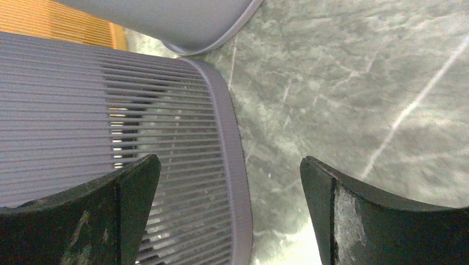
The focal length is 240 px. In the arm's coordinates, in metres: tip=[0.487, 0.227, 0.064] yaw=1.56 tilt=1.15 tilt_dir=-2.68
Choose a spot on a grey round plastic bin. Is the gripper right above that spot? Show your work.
Grey round plastic bin: pixel (103, 106)
Spot straight below the gripper: (278, 159)
Gap right in the picture ≈ -0.066 m
Gap up in the picture ≈ 0.036 m
Picture right, in the arm's axes = (cos(yaw), sin(yaw)) = (cos(1.56), sin(1.56)) = (0.011, 1.000)
Picture up, in the arm's axes = (-sin(yaw), cos(yaw)) = (-1.000, 0.011)
Move = gap right × picture right + gap up × picture up = -0.066 × (0.011, 1.000) + 0.036 × (-1.000, 0.011) = (-0.037, -0.066) m
New position = tip + move = (0.487, 0.227) + (-0.037, -0.066) = (0.450, 0.161) m
Length of the move = √((-0.037)² + (-0.066)²) = 0.076 m
Lined up (within 0.02 m)? 0.076 ≥ 0.02, so no
